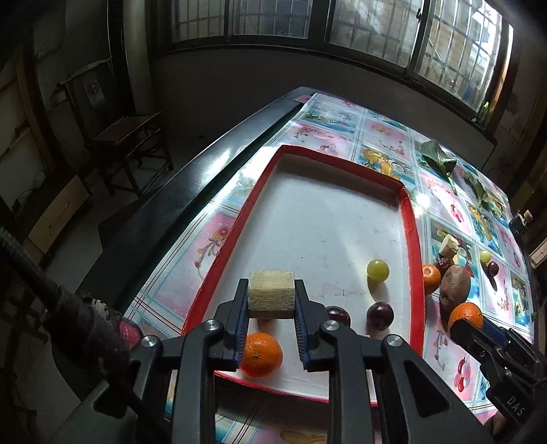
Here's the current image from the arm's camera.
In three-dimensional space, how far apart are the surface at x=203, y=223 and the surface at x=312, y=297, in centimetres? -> About 14.2 centimetres apart.
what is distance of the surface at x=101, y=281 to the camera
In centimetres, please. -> Maybe 16.9 centimetres.
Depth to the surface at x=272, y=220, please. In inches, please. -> Its depth is about 9.3 inches.
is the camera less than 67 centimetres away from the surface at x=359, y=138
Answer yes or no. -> yes
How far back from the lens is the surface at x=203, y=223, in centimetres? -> 23.1 centimetres or so.
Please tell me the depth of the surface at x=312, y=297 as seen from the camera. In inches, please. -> Approximately 7.3 inches.
